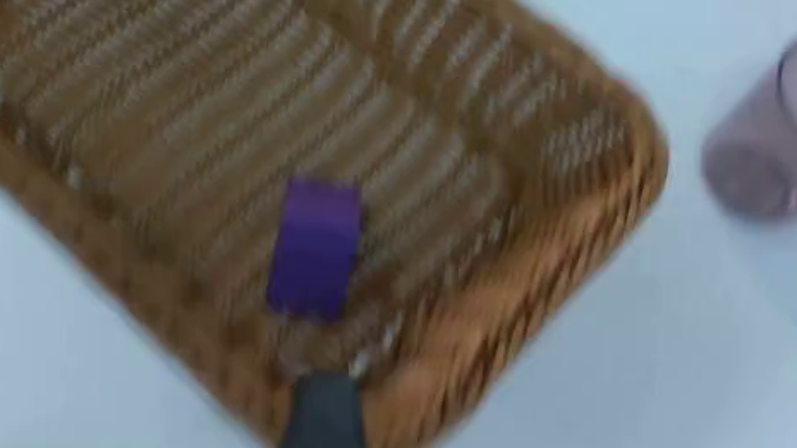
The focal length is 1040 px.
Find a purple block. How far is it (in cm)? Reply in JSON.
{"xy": [318, 244], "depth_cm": 46.5}
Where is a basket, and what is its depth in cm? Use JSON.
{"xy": [229, 23], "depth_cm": 55.8}
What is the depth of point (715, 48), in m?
0.578
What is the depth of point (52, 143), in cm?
52.2
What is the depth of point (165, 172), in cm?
51.8
